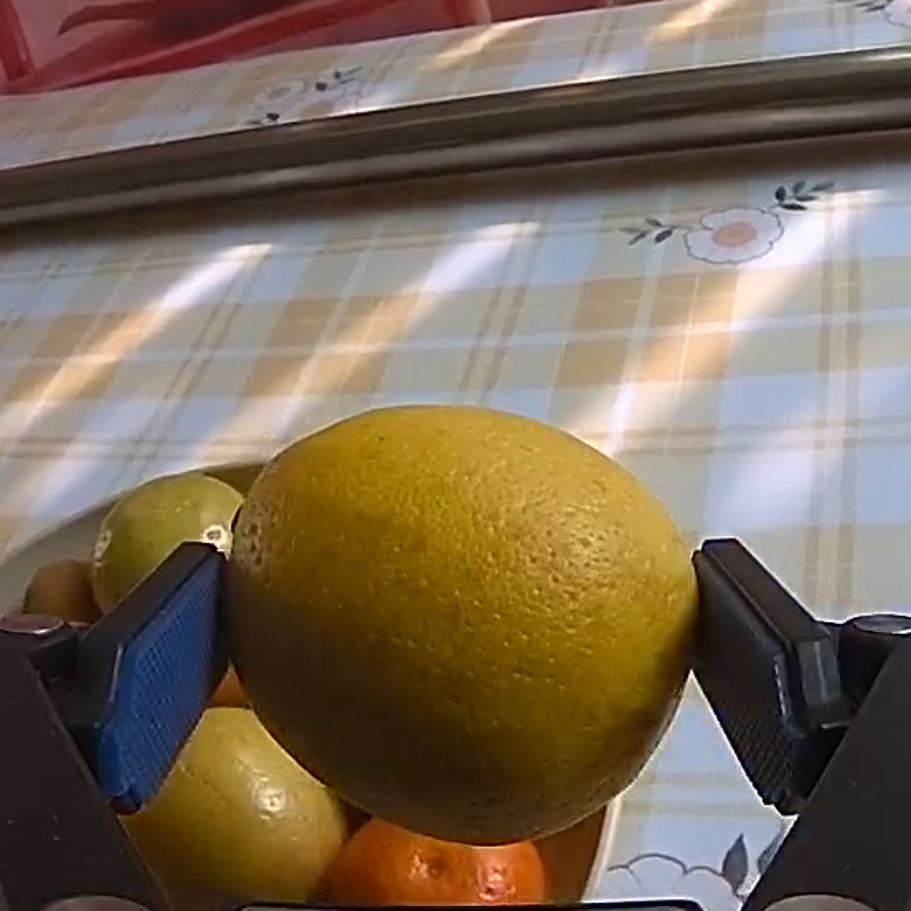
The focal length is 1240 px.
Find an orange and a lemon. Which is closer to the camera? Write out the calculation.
Orange: pixel (383, 862), depth ≈ 20.8 cm
Lemon: pixel (456, 603), depth ≈ 11.5 cm
Compare the depths: 11.5 < 20.8
Closer: lemon
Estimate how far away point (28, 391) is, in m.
0.434
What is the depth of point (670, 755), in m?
0.247
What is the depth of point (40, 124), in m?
0.648
